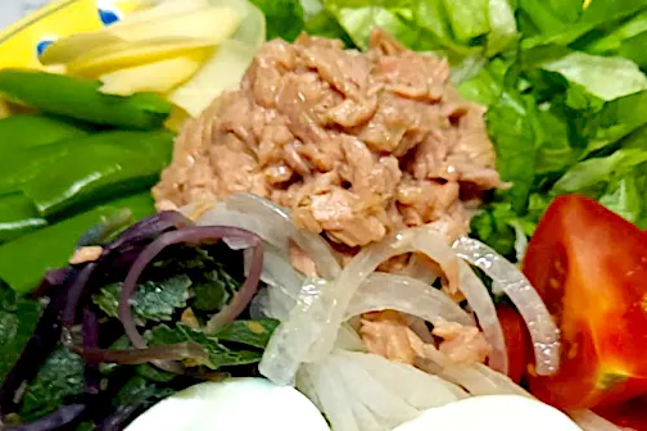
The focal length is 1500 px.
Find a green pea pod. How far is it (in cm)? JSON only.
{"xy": [1, 263], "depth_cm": 31.3}
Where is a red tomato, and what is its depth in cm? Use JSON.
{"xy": [607, 307], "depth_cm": 28.3}
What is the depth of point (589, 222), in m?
0.295
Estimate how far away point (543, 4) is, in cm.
33.6
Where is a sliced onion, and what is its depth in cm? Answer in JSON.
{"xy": [338, 302], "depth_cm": 30.0}
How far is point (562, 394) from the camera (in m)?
0.289
